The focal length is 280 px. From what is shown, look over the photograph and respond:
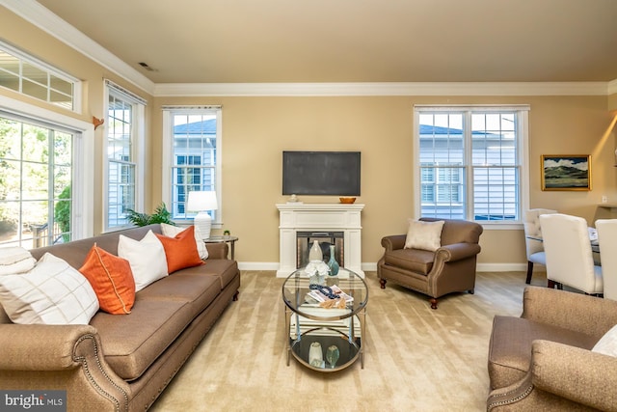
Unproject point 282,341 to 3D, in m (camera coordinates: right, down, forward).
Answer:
(-0.21, 1.10, 2.24)

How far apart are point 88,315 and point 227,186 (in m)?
2.97

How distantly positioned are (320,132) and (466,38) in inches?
83.7

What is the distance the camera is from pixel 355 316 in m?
2.44

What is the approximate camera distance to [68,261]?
1.77m

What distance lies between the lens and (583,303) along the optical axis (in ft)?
4.92

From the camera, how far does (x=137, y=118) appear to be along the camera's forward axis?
13.4 ft

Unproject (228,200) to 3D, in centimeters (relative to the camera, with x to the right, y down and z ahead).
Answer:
(-127, -9, 434)

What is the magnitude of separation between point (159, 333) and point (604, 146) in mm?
6224

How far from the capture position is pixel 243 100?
14.1ft

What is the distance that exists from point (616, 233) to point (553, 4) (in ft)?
6.77

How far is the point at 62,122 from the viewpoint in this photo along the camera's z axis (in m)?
2.77

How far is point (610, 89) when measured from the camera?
419 centimetres

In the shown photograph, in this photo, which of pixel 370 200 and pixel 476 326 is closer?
pixel 476 326

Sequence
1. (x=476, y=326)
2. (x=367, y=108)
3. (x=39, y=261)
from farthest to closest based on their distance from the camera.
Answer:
1. (x=367, y=108)
2. (x=476, y=326)
3. (x=39, y=261)

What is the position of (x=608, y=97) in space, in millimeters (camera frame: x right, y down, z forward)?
(4605, -1656, 4227)

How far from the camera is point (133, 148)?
13.3 ft

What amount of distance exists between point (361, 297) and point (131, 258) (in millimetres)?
1799

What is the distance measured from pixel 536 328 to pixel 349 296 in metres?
1.08

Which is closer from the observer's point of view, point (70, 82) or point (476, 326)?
point (476, 326)

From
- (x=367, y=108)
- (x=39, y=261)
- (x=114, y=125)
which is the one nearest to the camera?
(x=39, y=261)

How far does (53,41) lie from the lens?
270cm
